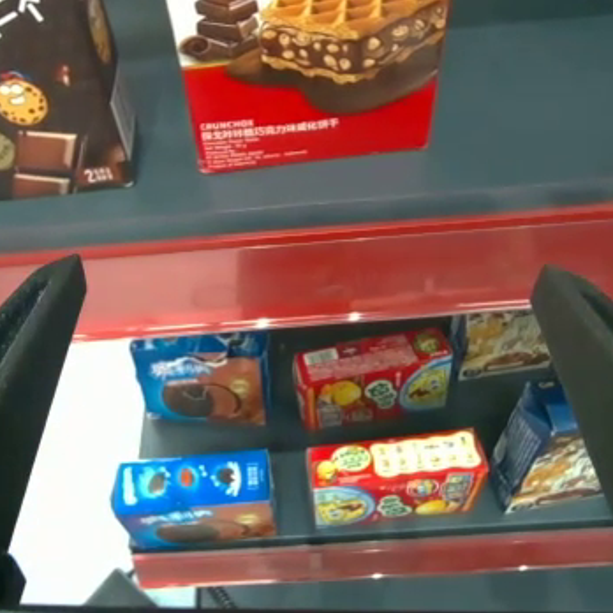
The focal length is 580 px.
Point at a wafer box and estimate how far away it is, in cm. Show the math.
Location: (307, 60)
Endpoints: (184, 81), (435, 81)
Apparent size = 435 - 184 = 251 px
Real size ~ 10.9 cm
Distance = focal length * real size / apparent size = 580 * 10.9 / 251 = 25.2 cm
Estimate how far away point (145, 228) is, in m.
0.26
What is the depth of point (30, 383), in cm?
10.1
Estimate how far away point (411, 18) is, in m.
0.23
